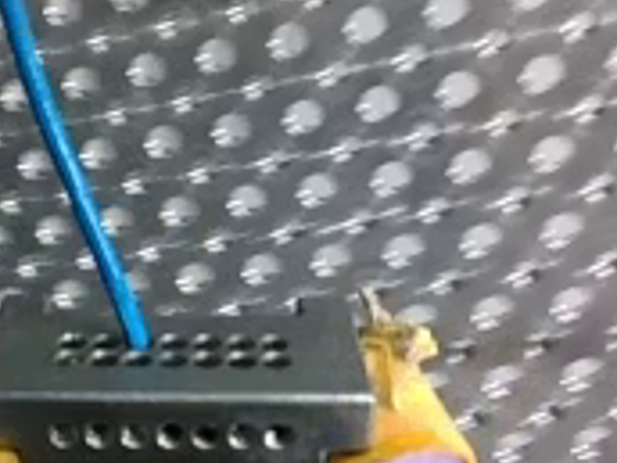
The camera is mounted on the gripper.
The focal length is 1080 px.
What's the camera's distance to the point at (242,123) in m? 0.319
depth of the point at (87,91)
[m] 0.325
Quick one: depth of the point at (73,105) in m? 0.327
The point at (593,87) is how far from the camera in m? 0.300
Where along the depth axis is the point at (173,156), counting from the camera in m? 0.325
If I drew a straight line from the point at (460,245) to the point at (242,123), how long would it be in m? 0.072
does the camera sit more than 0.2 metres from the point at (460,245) yes
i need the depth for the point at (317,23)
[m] 0.309
